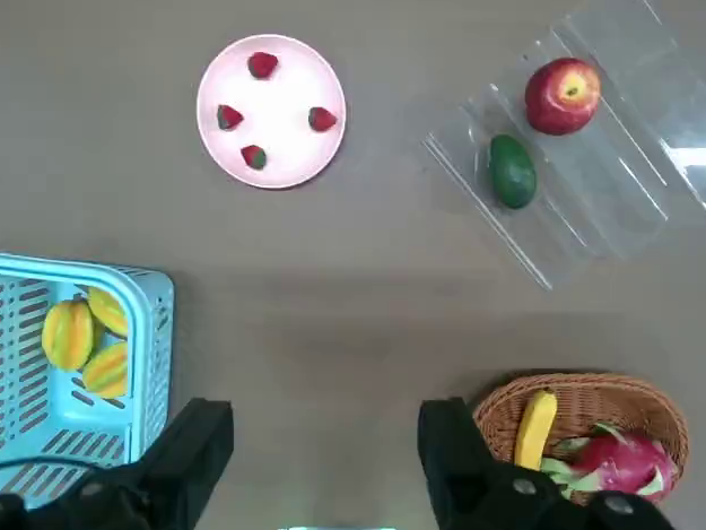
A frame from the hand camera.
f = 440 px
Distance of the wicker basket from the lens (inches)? Somewhere near 26.9 inches.
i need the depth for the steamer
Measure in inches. I can't see the steamer here.
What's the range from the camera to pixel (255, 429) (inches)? It's about 27.0 inches away.
